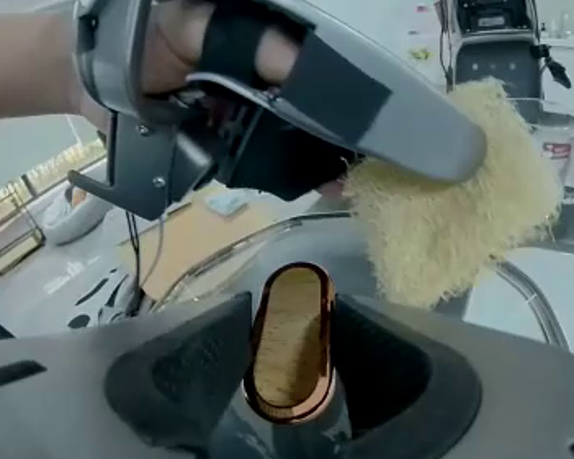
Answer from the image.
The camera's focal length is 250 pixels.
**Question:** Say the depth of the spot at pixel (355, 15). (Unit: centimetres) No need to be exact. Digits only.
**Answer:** 202

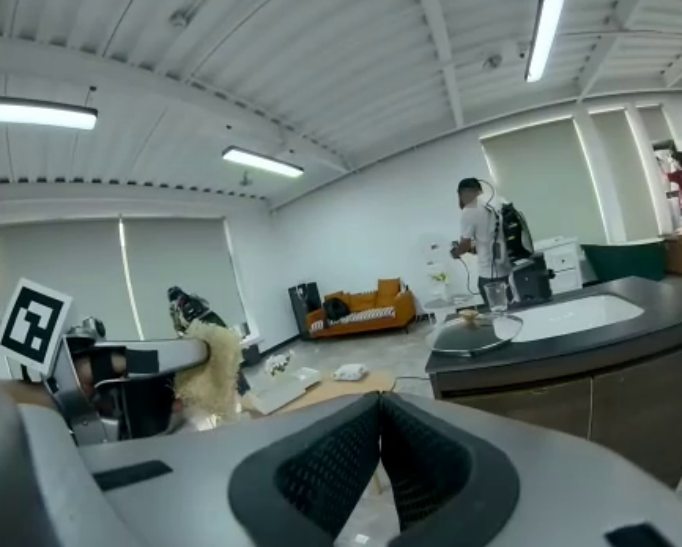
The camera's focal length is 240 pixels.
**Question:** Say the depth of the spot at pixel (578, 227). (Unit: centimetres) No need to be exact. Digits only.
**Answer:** 229

